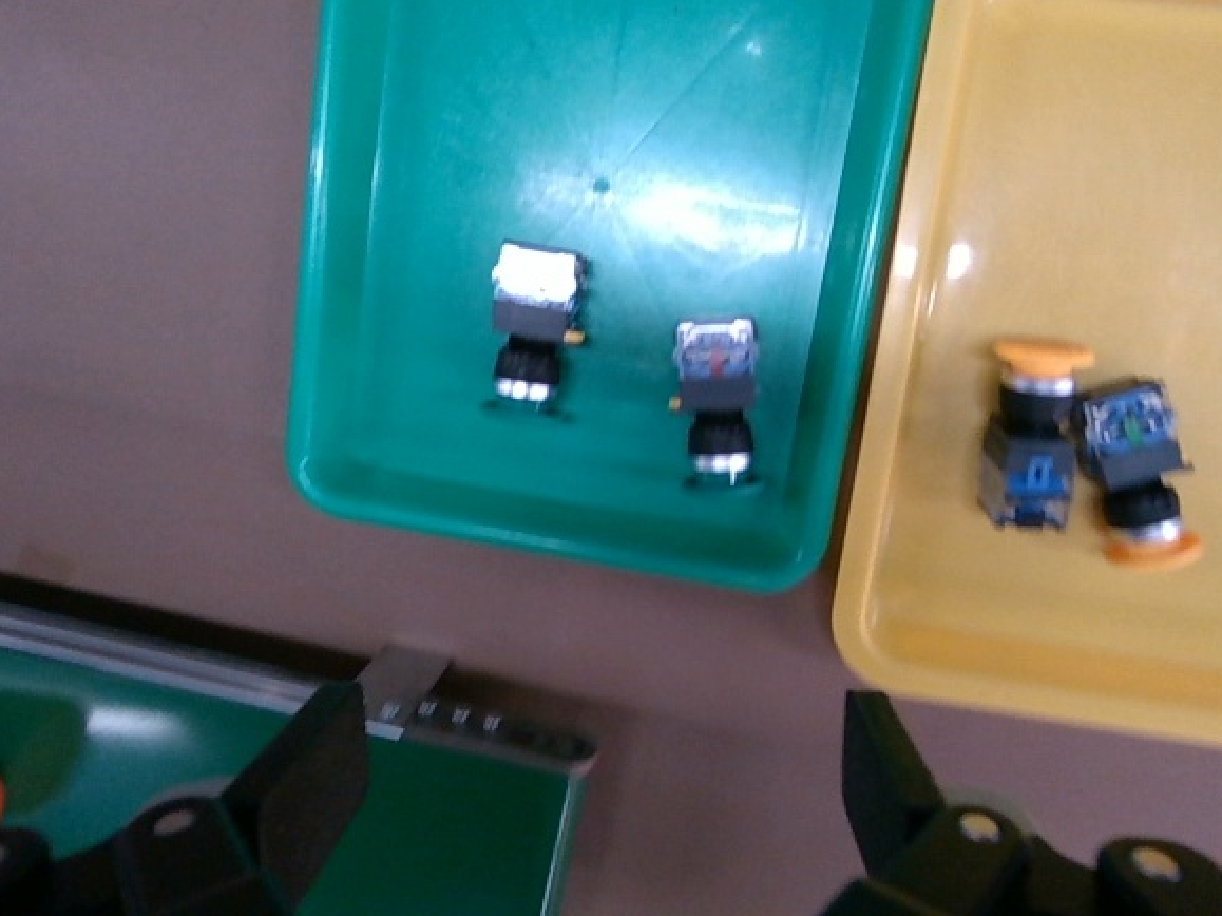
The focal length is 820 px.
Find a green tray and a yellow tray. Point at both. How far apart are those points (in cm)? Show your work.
Green tray: at (657, 91), depth ≈ 36.0 cm
Yellow tray: at (1121, 172), depth ≈ 34.8 cm
Difference across the image ≈ 20.3 cm
Depth difference = 36.0 - 34.8 = 1.2 cm
Distance = √(difference across the image² + depth difference²) = √(20.3² + 1.2²) = 20.3 cm
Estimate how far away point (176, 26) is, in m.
0.374
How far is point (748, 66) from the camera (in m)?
0.355
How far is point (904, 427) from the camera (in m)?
0.370
